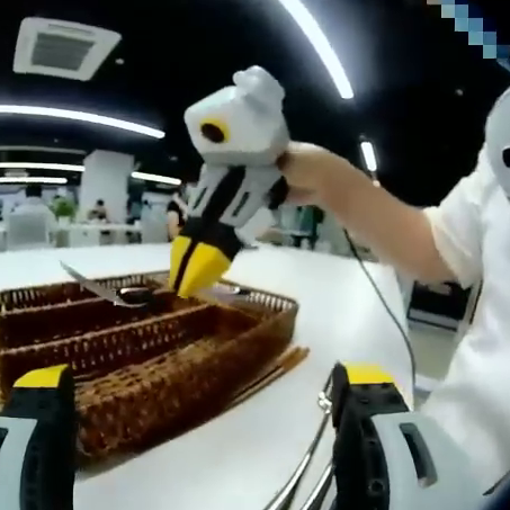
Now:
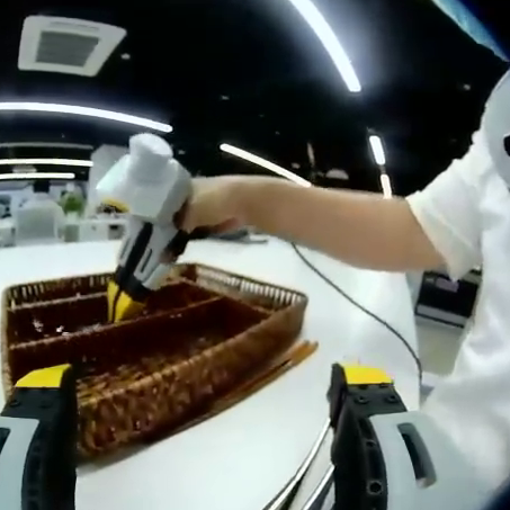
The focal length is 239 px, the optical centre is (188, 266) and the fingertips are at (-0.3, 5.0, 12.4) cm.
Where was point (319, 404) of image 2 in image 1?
[311, 412]
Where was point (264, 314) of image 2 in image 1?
[255, 321]
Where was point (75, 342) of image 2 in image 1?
[65, 349]
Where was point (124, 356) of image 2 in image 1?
[114, 363]
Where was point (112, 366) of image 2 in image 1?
[102, 373]
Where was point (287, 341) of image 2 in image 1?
[278, 348]
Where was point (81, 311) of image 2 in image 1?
[71, 317]
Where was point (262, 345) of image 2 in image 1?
[253, 351]
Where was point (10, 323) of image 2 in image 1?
[0, 328]
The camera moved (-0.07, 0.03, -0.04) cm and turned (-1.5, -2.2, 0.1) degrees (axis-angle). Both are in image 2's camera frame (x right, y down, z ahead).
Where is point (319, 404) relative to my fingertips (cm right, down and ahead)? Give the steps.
Same point in image 1: (311, 412)
Lens distortion: too large to triangulate
Depth: about 16.0 cm
Right of the camera: about 11.5 cm
Down from the camera: about 12.1 cm
From the fingertips = (right, down, depth) - fingertips = (11.5, 12.1, 16.0) - (-0.3, 5.0, 12.4) = (11.8, 7.1, 3.6) cm
If I closed now, would that point be between the fingertips? no
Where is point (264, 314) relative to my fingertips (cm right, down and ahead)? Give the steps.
Same point in image 1: (255, 321)
Lens distortion: small
Without the rotation = (255, 321) rotated by (1.5, 2.2, -0.1) degrees = (265, 315)
Shift in x = 265 - 264 = 1 px, too small to triangulate
Depth: about 25.5 cm
Right of the camera: about 8.5 cm
Down from the camera: about 5.4 cm
From the fingertips = (right, down, depth) - fingertips = (8.5, 5.4, 25.5) - (-0.3, 5.0, 12.4) = (8.8, 0.4, 13.1) cm
If I closed now, would that point be between the fingertips? no
